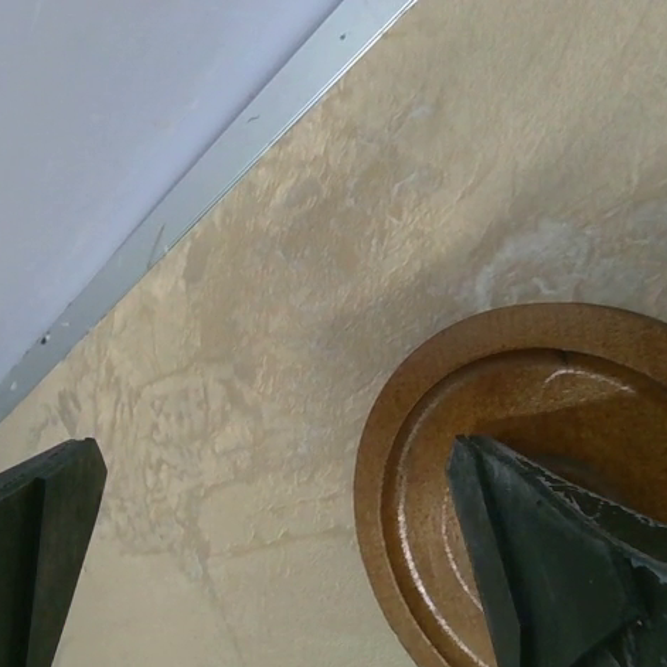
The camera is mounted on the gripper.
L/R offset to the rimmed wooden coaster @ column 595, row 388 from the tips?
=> Right: 69 millimetres.
